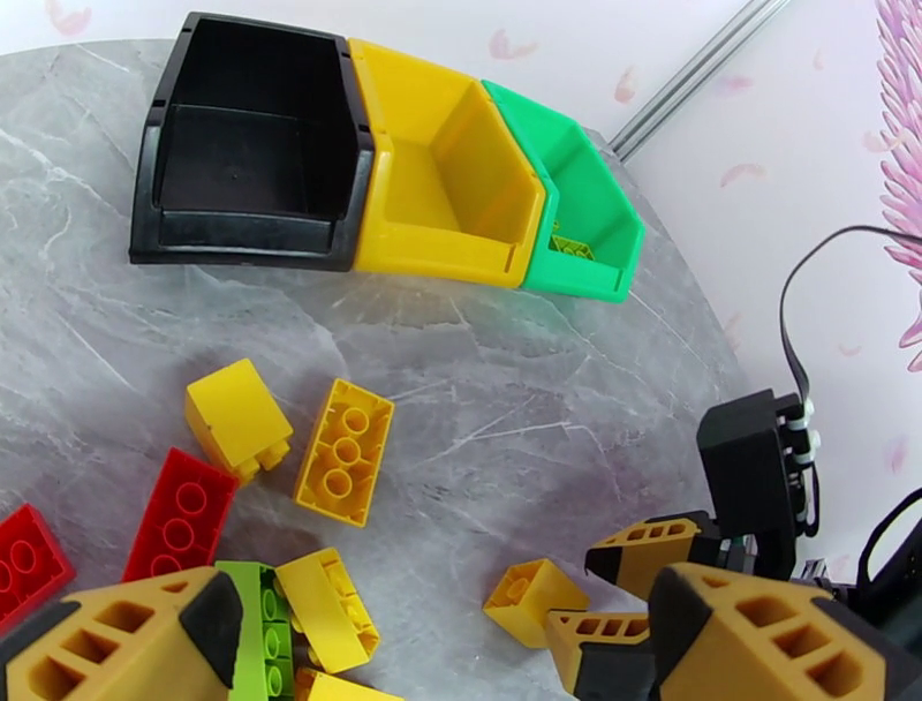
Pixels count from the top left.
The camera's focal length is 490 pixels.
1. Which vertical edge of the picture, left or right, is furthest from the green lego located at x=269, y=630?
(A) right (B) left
A
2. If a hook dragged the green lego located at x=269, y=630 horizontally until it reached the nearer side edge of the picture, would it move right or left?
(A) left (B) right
A
